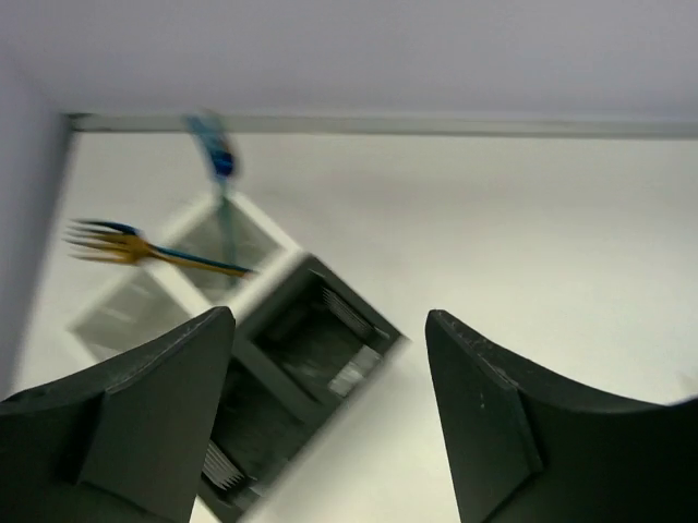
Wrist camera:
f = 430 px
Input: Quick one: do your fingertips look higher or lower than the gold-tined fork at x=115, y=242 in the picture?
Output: Lower
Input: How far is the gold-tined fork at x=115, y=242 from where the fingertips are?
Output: Approx. 9.7 inches
